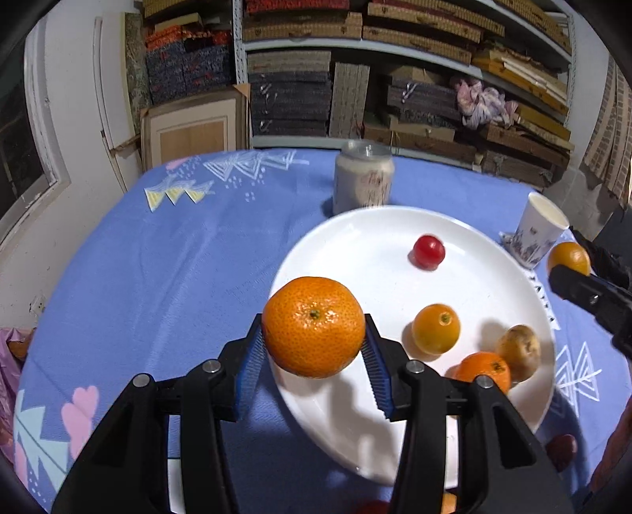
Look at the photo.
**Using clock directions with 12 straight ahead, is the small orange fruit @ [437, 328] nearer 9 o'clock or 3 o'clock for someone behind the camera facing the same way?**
3 o'clock.

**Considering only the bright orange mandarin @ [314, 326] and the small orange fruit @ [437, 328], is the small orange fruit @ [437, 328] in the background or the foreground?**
The background.

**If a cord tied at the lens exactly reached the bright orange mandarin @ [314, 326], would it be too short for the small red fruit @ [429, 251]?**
Yes.

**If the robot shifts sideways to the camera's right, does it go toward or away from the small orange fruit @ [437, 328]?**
Toward.

